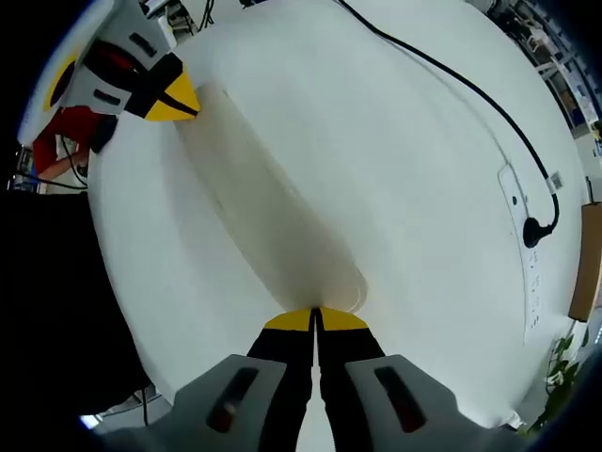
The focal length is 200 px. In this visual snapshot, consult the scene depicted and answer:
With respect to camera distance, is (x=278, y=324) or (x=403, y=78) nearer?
(x=278, y=324)

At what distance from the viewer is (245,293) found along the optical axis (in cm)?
15.2

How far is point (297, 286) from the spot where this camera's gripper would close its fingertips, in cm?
3.4

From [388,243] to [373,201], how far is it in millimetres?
34

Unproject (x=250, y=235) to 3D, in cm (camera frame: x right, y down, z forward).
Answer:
(-4.9, 1.2, 15.3)

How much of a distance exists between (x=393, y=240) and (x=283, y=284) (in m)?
0.094

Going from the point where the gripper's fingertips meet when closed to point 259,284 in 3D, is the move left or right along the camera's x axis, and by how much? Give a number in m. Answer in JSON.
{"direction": "left", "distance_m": 0.054}

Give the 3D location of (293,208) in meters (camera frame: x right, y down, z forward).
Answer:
(-0.014, -0.009, 0.152)

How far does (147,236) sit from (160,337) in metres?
0.125

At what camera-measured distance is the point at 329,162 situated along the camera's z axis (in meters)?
0.153

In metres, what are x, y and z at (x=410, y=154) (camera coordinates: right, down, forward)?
(0.084, -0.056, 0.149)

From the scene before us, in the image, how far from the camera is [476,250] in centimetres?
13.9

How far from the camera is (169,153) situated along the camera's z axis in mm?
166

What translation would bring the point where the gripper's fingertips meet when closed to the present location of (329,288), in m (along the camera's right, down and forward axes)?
(0.003, -0.002, 0.024)

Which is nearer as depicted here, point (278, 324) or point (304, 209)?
point (278, 324)

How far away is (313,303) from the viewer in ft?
0.504

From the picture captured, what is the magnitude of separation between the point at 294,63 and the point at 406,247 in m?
0.210

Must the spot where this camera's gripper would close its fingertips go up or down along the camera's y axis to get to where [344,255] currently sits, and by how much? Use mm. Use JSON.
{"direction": "up", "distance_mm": 29}

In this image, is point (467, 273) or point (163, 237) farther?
point (163, 237)

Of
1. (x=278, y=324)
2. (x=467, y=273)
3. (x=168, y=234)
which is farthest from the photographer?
(x=168, y=234)

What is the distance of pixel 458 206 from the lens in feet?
0.469

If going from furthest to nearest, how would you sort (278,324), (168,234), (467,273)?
(168,234) > (467,273) > (278,324)

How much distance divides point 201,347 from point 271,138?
0.218 m

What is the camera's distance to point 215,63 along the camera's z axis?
17.1 centimetres

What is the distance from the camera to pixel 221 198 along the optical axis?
15.7cm

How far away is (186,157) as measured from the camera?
0.535 ft

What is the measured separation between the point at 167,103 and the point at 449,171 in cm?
24.4
